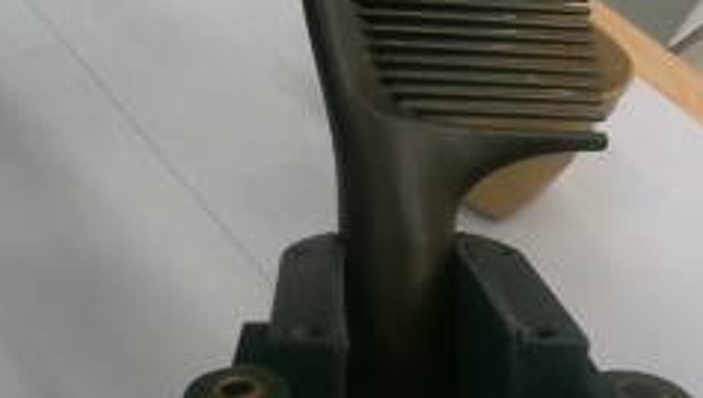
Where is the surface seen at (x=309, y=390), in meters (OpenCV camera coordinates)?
(-0.005, 0.021, 0.070)

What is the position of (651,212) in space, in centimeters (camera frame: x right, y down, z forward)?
(15.8, 0.8, 34.4)

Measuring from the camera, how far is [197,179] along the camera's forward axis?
283 mm

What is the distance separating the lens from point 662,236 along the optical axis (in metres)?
0.33

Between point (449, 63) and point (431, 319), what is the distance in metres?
0.03

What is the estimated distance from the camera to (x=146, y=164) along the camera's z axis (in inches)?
11.08

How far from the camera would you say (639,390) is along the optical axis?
0.230 feet

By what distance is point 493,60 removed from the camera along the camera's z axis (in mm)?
91

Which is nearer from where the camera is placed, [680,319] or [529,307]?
[529,307]

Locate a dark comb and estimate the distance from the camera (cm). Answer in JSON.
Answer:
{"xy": [482, 4], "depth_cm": 9.2}

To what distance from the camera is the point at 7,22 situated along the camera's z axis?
0.32 m

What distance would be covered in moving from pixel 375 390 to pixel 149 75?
0.27 m

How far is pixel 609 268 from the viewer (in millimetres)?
309

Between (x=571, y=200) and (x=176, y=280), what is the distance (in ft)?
0.67

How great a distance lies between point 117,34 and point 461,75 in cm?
28.5

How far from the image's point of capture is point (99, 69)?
12.29 inches

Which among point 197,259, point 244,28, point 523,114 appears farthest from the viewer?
point 244,28

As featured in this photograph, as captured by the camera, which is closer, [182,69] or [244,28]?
[182,69]
